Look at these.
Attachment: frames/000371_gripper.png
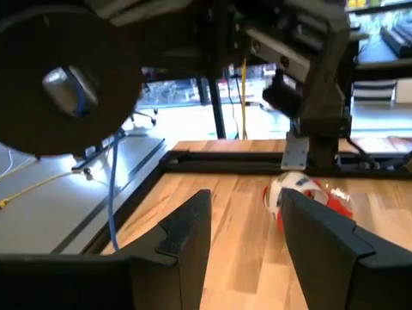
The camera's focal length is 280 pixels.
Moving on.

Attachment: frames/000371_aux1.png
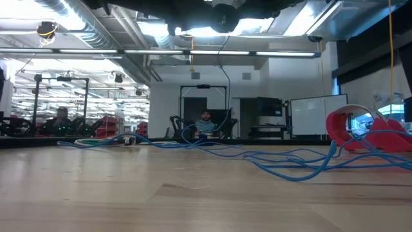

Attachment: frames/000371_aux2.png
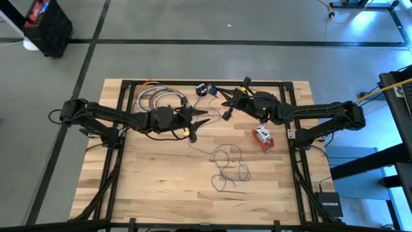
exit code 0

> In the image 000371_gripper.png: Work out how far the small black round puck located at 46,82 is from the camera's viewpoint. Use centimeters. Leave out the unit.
11
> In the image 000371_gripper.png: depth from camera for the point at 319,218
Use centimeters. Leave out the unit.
8
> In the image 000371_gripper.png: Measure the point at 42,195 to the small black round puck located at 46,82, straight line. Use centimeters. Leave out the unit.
265
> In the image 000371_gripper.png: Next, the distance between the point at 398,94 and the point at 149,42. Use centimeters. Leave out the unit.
301
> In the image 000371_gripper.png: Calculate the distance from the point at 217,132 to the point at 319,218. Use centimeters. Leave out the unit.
231
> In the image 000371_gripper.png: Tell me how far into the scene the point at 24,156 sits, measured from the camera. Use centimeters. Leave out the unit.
324
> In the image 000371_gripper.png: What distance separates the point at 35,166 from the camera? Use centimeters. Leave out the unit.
293
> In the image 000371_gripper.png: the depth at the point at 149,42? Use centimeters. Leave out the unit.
15
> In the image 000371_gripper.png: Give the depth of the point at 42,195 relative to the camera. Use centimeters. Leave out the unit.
238
